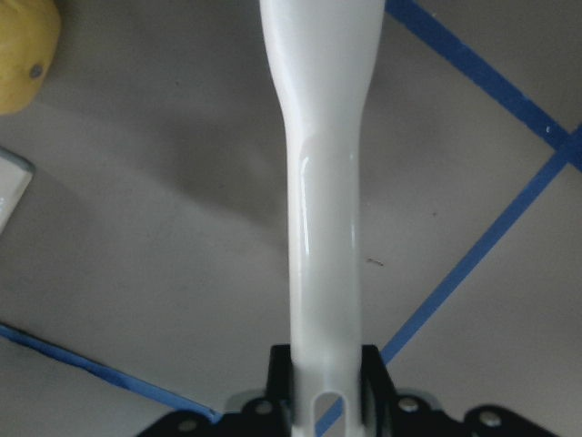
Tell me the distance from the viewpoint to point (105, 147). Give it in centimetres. About 18.6 cm.
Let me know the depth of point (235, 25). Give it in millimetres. About 172 mm.
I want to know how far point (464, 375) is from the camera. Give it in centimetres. About 26.0 cm.
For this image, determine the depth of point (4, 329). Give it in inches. About 8.6 in.
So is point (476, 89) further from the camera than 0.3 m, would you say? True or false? False.
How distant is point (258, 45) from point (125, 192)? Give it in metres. About 0.090 m.
